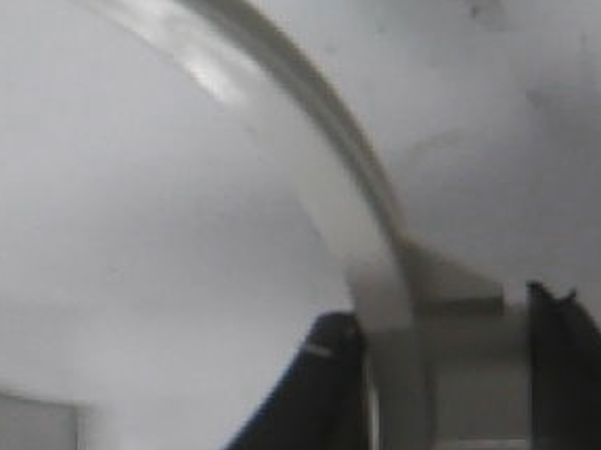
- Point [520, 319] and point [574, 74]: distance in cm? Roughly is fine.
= 9
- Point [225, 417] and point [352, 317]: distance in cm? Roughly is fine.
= 11
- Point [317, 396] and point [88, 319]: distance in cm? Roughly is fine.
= 12
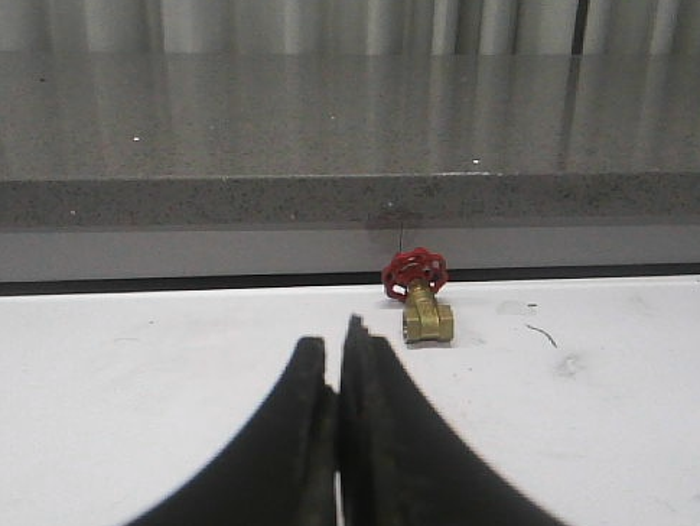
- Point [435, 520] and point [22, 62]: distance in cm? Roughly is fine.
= 109
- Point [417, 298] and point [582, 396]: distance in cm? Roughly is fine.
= 13
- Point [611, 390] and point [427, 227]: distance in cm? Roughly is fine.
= 19
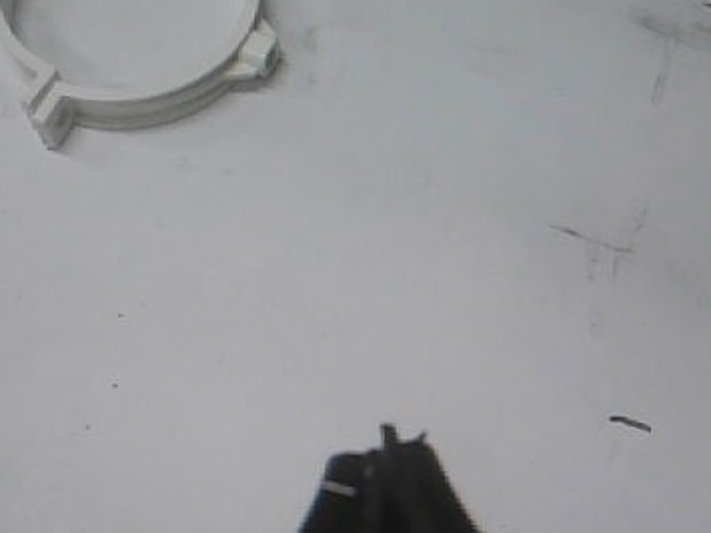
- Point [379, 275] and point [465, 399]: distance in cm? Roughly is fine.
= 6
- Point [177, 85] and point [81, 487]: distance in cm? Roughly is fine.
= 17
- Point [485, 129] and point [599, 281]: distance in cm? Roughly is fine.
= 9
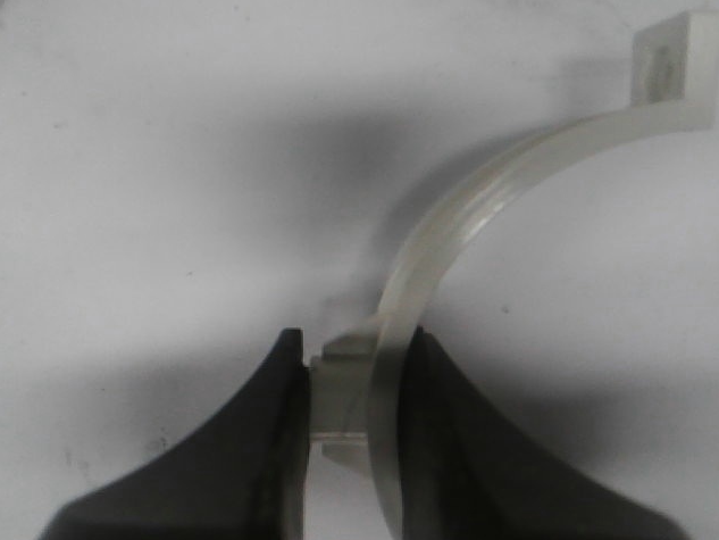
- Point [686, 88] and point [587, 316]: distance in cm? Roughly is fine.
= 6
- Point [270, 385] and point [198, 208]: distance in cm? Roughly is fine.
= 6
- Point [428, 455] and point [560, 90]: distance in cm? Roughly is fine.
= 10
